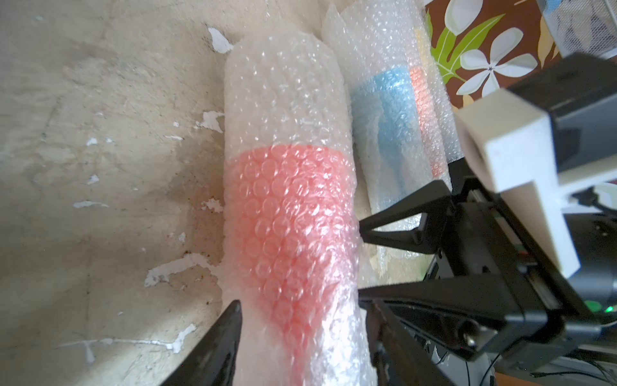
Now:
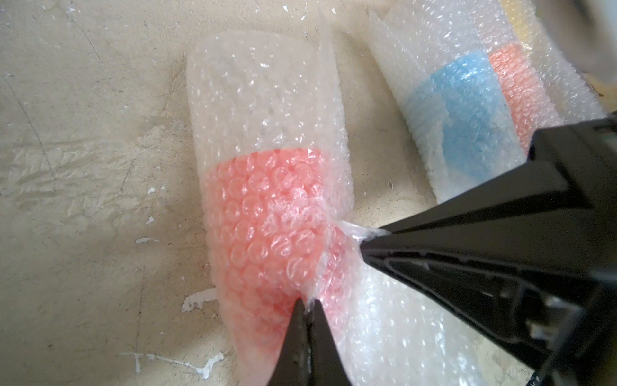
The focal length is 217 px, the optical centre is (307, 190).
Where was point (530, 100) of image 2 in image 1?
[425, 112]
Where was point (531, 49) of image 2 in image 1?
[426, 75]
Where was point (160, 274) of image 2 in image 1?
[113, 246]
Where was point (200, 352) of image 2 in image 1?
[169, 327]
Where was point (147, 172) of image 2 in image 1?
[84, 117]
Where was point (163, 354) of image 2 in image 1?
[123, 336]
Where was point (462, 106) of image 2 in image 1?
[393, 108]
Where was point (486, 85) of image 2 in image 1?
[408, 95]
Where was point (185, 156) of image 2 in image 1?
[138, 105]
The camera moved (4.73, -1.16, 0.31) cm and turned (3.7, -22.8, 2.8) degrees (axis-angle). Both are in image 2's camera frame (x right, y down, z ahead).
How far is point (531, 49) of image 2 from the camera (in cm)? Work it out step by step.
In image 1: (426, 75)
Lens distortion: small, but non-square pixels can throw off triangulation
Depth ~ 29.2 cm
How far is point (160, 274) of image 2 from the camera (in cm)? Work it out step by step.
In image 1: (113, 246)
Lens distortion: small
Corrected for the turn = (113, 246) rotated by (-3.7, 22.8, -2.8) degrees = (233, 253)
Shift in x = 233 - 160 = 73 px
Pixels from centre = 233 - 307 = -74 px
Depth = (focal length * move right - pixels from centre * move ahead) / shift = (217 * 4.73 - (-74) * 0.31) / 73 = (1026.41 - (-22.94)) / 73 = 1049.35 / 73 = 14.4 cm
